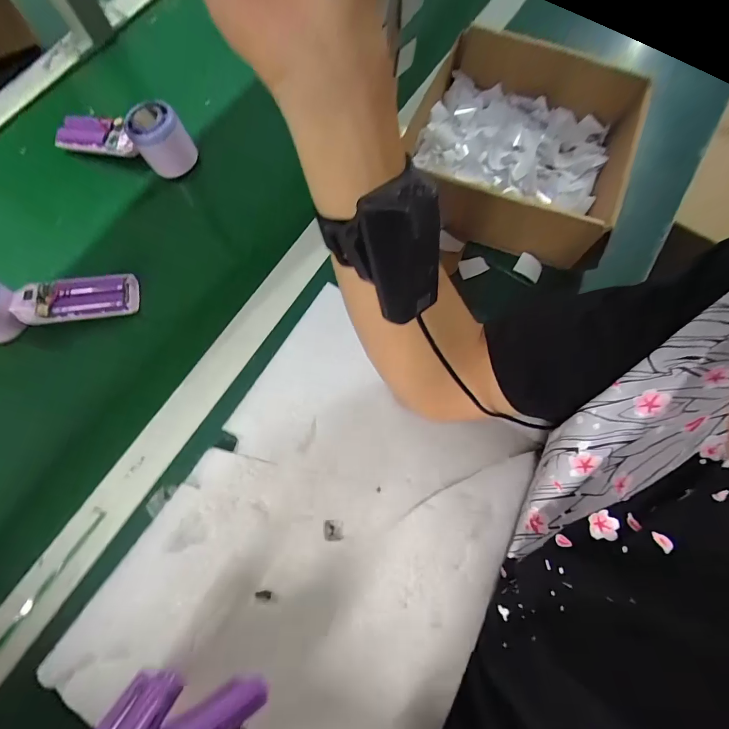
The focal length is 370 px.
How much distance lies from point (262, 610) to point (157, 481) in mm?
149

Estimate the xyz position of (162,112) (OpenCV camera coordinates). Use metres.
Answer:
(-0.216, -0.270, 0.400)

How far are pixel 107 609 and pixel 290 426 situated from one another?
20.7 centimetres

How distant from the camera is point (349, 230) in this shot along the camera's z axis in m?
0.18

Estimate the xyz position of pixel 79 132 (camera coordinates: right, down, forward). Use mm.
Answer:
(-327, -266, 428)

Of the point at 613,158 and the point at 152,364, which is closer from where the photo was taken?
the point at 613,158

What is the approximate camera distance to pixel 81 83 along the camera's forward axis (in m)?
0.59

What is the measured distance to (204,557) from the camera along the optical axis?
1.035 ft

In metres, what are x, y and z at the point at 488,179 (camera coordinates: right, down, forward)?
(0.131, -0.196, 0.397)

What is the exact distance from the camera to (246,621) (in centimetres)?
30.1

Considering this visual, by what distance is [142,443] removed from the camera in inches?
13.74

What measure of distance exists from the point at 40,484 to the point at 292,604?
39.2 cm

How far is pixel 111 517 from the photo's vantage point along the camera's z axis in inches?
13.20

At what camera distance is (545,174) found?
0.42 metres

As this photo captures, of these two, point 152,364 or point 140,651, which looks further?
point 152,364

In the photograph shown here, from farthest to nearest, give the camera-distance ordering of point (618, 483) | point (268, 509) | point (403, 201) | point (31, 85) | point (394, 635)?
1. point (31, 85)
2. point (268, 509)
3. point (394, 635)
4. point (618, 483)
5. point (403, 201)

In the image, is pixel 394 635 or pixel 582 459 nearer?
pixel 582 459

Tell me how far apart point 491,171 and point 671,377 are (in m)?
0.28

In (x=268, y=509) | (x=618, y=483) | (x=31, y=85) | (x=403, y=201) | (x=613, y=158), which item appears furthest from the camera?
(x=31, y=85)

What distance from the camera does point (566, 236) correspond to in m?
0.36

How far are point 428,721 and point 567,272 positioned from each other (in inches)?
16.39

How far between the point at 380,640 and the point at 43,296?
44.3 centimetres

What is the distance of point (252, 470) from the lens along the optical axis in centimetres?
33.6
